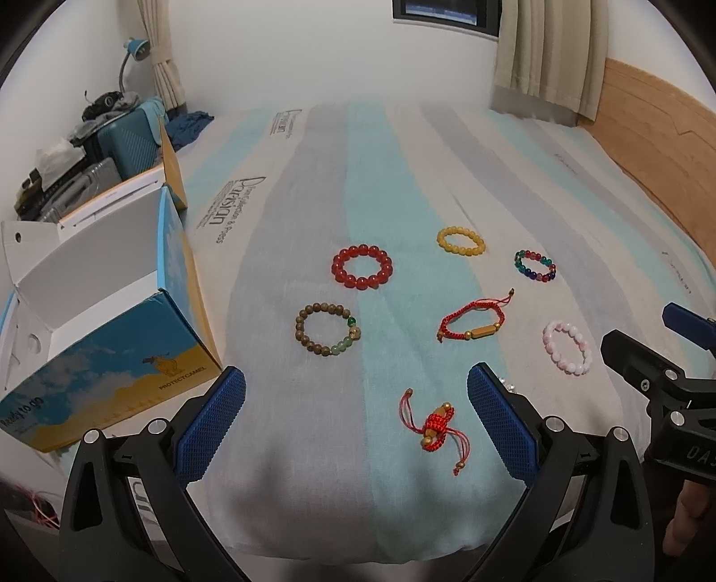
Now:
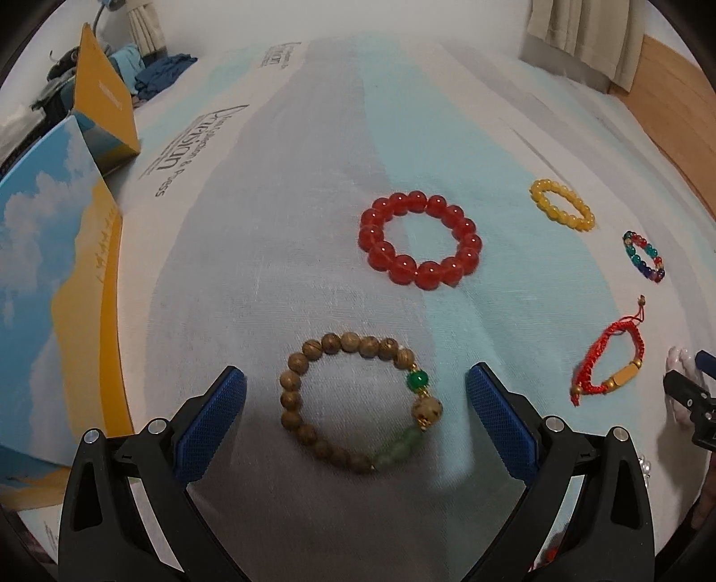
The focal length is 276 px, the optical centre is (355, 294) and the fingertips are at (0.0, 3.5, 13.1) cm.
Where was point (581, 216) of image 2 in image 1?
[474, 246]
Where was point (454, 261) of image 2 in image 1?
[375, 277]
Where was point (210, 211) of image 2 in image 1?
[256, 256]
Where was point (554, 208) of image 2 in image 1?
[448, 245]
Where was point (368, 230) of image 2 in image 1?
[335, 265]
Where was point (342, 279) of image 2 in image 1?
[322, 287]
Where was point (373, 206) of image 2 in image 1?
[339, 253]
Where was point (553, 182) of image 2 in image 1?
[458, 227]
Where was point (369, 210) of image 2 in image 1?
[337, 255]
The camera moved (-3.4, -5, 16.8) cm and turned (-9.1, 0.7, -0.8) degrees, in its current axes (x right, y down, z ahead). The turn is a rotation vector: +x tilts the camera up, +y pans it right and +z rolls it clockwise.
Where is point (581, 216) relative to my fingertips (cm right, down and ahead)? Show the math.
In image 1: (474, 246)
Lens distortion: too large to triangulate
Depth ≈ 17.6 cm
Right of the camera ≈ 20.0 cm
Down from the camera ≈ -6.9 cm
From the fingertips = (right, down, depth) - fingertips = (20.0, -6.9, 17.6) - (0.0, 3.5, 13.1) = (20.0, -10.4, 4.5) cm
Between the fingers? no
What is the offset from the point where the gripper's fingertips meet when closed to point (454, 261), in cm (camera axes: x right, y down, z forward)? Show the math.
In image 1: (375, 277)
Lens distortion: too large to triangulate
Depth ≈ 13.8 cm
Right of the camera ≈ 5.2 cm
Down from the camera ≈ -1.7 cm
From the fingertips = (right, down, depth) - fingertips = (5.2, -1.7, 13.8) - (0.0, 3.5, 13.1) = (5.2, -5.2, 0.7) cm
Between the fingers? no
